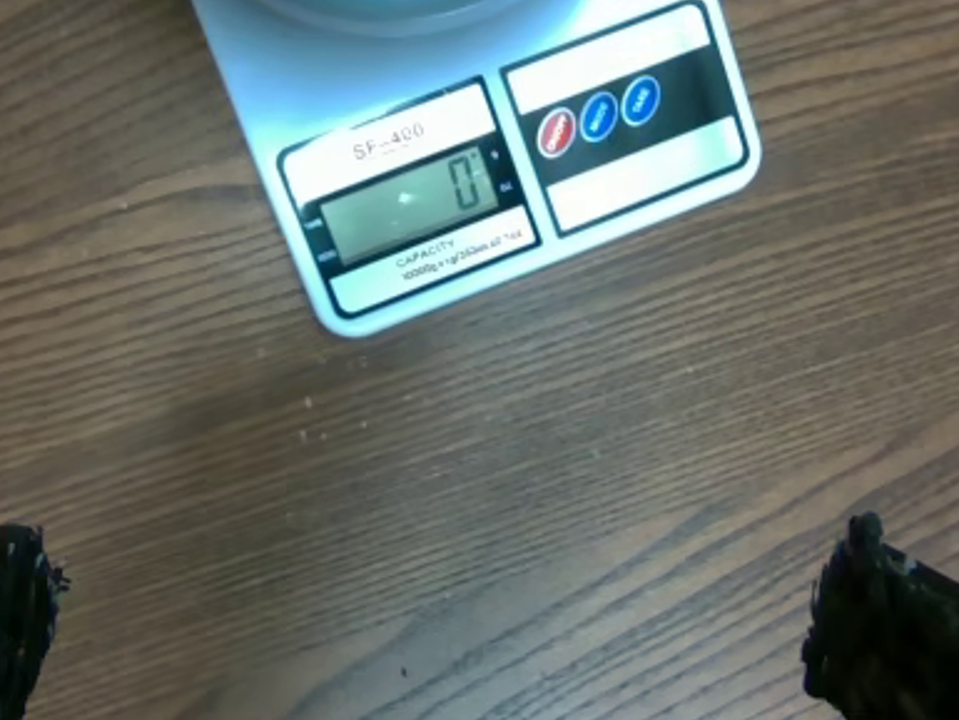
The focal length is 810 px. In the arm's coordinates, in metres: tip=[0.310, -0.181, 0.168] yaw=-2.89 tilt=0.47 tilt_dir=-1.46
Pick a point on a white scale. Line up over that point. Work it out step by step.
White scale: pixel (486, 128)
Spot straight below the gripper: (407, 396)
Gap right in the picture: about 0.023 m
Gap up in the picture: about 0.085 m
Picture right, in the arm's axes = (cos(yaw), sin(yaw)) = (cos(-2.89), sin(-2.89)) = (-0.969, -0.249)
Picture up, in the arm's axes = (-sin(yaw), cos(yaw)) = (0.249, -0.969)
Move = gap right * picture right + gap up * picture up = 0.023 * (-0.969, -0.249) + 0.085 * (0.249, -0.969) = (-0.001, -0.088) m
Goal = tip + move = (0.310, -0.181) + (-0.001, -0.088) = (0.309, -0.269) m
Distance to move = sqrt((-0.001)^2 + (-0.088)^2) = 0.088 m
Lined up before the move (within 0.02 m)? 0.088 >= 0.02, so no
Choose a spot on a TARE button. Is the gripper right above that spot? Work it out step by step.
TARE button: pixel (641, 98)
Spot straight below the gripper: (407, 396)
Gap right in the picture: about 0.072 m
Gap up in the picture: about 0.095 m
Picture right, in the arm's axes = (cos(yaw), sin(yaw)) = (cos(-2.89), sin(-2.89)) = (-0.969, -0.249)
Picture up, in the arm's axes = (-sin(yaw), cos(yaw)) = (0.249, -0.969)
Move = gap right * picture right + gap up * picture up = 0.072 * (-0.969, -0.249) + 0.095 * (0.249, -0.969) = (-0.046, -0.110) m
Goal = tip + move = (0.310, -0.181) + (-0.046, -0.110) = (0.264, -0.291) m
Distance to move = sqrt((-0.046)^2 + (-0.110)^2) = 0.119 m
Lined up (within 0.02 m)? 0.119 >= 0.02, so no
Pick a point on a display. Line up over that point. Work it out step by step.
Display: pixel (437, 195)
Spot straight below the gripper: (407, 396)
Gap right in the picture: about 0.008 m
Gap up in the picture: about 0.064 m
Picture right, in the arm's axes = (cos(yaw), sin(yaw)) = (cos(-2.89), sin(-2.89)) = (-0.969, -0.249)
Picture up, in the arm's axes = (-sin(yaw), cos(yaw)) = (0.249, -0.969)
Move = gap right * picture right + gap up * picture up = 0.008 * (-0.969, -0.249) + 0.064 * (0.249, -0.969) = (0.008, -0.064) m
Goal = tip + move = (0.310, -0.181) + (0.008, -0.064) = (0.318, -0.245) m
Distance to move = sqrt(0.008^2 + (-0.064)^2) = 0.064 m
Lined up before the move (within 0.02 m)? 0.064 >= 0.02, so no
